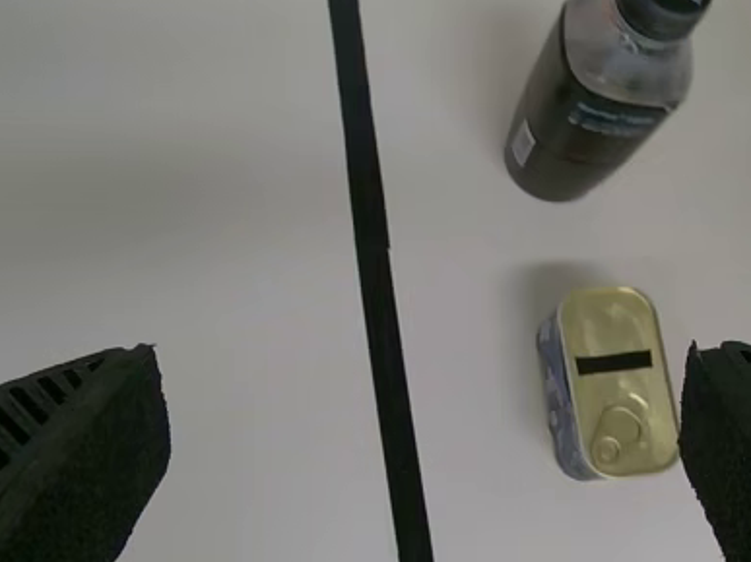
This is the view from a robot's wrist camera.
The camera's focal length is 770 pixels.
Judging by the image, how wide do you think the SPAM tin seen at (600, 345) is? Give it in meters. 0.064 m
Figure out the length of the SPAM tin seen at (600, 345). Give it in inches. 3.9 in
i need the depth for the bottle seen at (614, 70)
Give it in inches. 13.8 in
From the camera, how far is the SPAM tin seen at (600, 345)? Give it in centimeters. 40.0 cm
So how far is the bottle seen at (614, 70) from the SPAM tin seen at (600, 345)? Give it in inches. 5.4 in
